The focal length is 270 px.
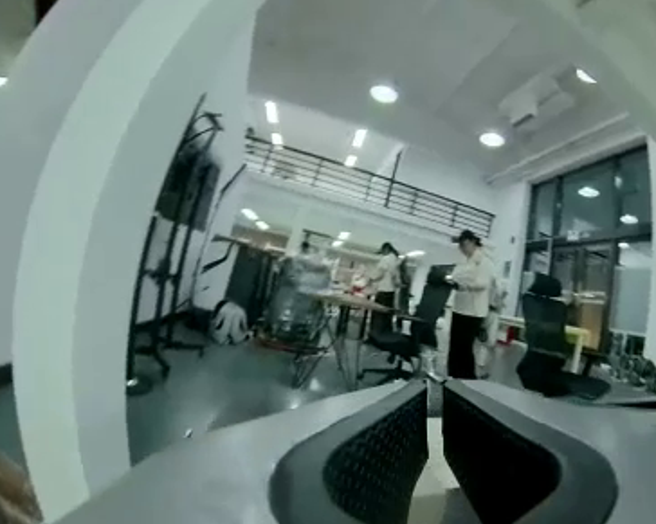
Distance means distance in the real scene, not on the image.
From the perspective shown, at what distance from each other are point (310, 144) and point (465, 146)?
4893 mm

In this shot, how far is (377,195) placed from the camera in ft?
23.817

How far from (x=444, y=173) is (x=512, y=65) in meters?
3.730

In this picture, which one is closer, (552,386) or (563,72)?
(552,386)

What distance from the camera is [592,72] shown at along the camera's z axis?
0.876 m

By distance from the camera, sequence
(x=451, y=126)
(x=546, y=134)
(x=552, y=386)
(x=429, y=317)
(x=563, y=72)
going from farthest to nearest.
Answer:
(x=451, y=126)
(x=546, y=134)
(x=563, y=72)
(x=429, y=317)
(x=552, y=386)

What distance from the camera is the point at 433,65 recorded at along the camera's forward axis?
460.2 centimetres

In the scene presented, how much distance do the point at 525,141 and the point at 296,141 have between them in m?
6.959

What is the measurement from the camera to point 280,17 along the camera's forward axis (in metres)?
4.534

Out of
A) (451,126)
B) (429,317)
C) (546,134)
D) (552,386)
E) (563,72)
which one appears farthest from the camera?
(451,126)

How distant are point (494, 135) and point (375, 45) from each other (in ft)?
11.968

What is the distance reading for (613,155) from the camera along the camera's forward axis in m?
3.306

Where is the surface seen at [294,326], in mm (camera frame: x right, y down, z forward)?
(-388, 723, 3159)

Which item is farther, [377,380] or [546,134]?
[546,134]

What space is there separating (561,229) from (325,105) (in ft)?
22.724

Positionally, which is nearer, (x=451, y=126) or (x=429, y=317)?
(x=429, y=317)

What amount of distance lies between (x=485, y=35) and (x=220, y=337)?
6.120m

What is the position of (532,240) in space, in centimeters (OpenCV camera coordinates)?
(498.7, -51.1, 540.7)

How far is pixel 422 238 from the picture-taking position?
22.487 ft

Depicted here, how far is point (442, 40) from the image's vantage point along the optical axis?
393.6 cm

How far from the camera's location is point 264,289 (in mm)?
3690

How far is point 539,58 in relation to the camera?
3156mm

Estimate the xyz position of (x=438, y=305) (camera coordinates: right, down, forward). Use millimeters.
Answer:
(940, 393, 2216)
